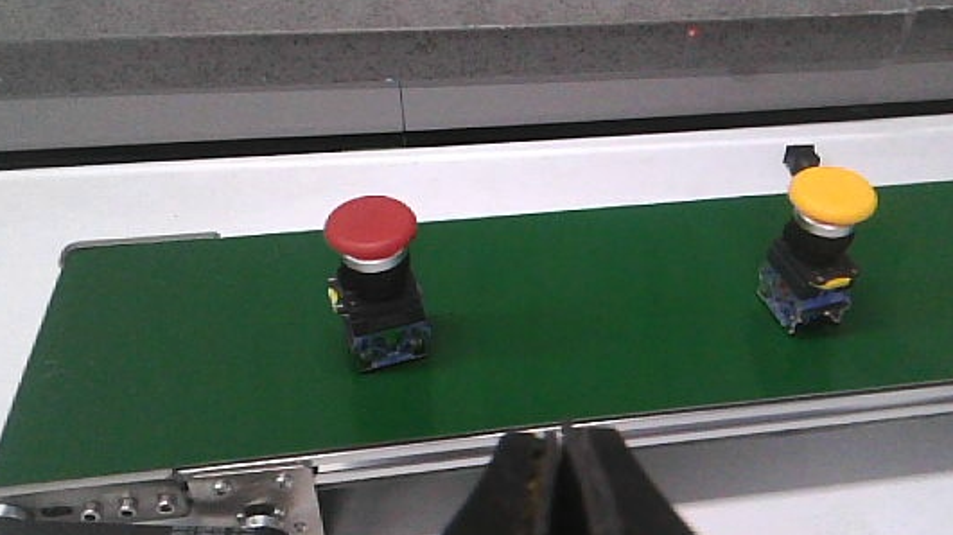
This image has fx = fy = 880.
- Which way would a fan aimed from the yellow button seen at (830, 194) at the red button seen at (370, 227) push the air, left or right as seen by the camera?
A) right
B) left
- B
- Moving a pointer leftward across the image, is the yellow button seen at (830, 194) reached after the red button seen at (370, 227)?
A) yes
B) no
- B
